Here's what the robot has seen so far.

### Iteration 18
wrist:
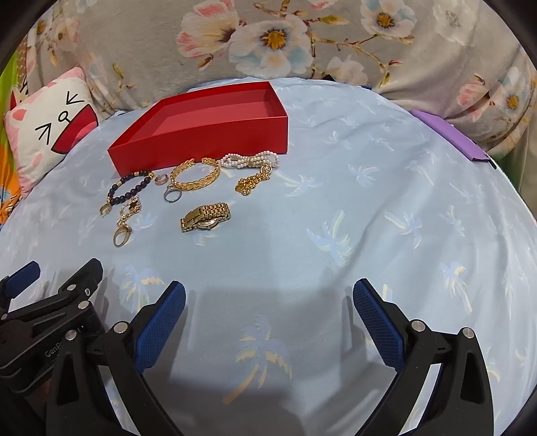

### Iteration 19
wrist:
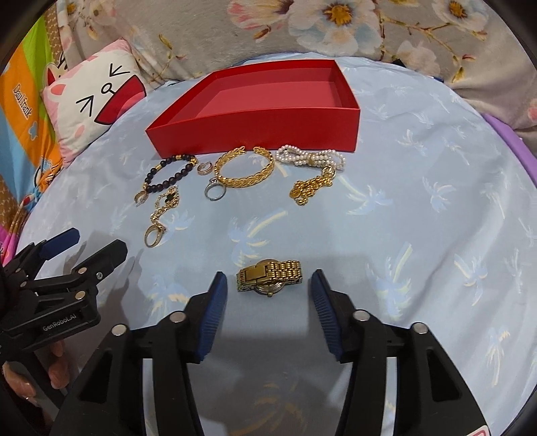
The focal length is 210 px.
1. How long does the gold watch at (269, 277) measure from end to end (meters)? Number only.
0.041
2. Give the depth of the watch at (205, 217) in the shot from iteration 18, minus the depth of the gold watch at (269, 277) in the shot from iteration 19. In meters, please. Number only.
0.046
